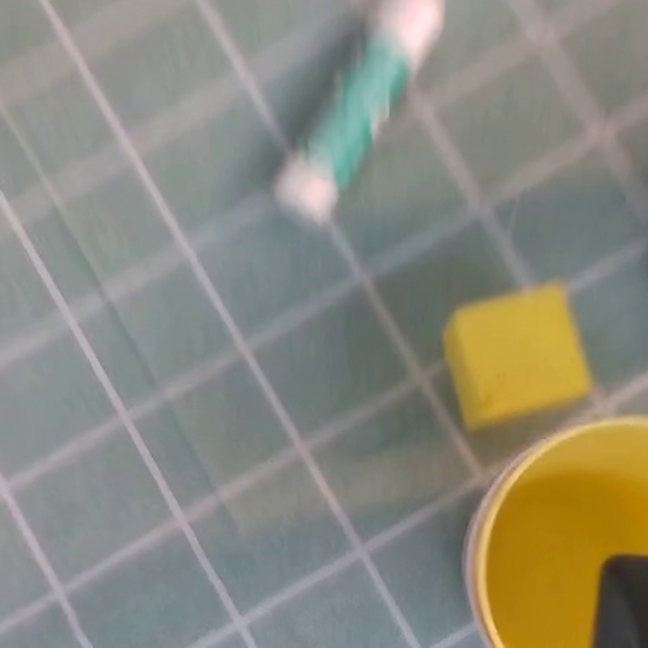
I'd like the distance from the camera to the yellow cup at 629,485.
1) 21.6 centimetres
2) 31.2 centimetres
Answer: 2)
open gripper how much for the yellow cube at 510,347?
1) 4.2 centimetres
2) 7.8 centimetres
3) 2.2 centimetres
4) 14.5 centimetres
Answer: 1)
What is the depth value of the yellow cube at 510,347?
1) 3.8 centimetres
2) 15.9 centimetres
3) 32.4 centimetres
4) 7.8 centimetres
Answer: 3)
